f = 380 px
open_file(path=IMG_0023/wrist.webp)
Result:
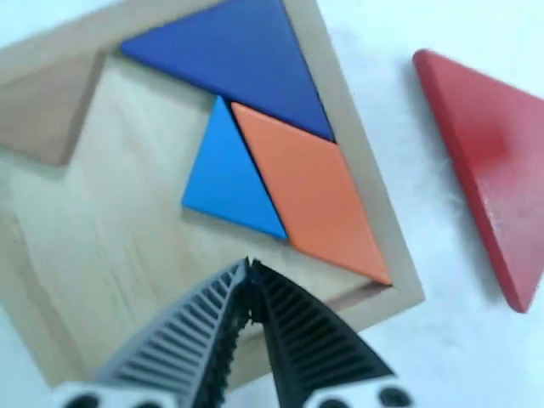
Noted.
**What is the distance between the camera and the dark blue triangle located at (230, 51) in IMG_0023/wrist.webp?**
11 cm

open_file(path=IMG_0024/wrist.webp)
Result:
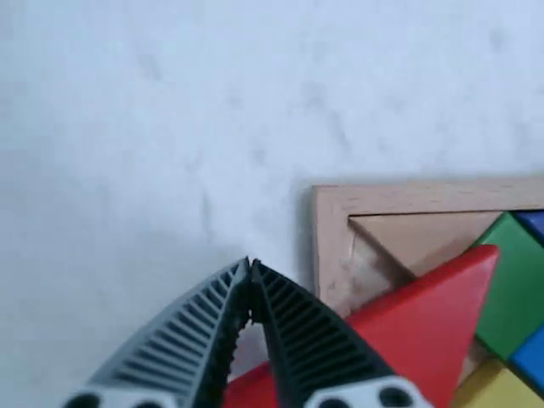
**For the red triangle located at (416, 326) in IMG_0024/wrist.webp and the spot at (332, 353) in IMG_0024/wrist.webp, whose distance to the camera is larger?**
The red triangle located at (416, 326) in IMG_0024/wrist.webp

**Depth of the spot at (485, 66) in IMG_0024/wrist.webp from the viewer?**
13 cm

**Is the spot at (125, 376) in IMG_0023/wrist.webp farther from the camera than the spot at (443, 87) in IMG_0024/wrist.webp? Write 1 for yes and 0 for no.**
0

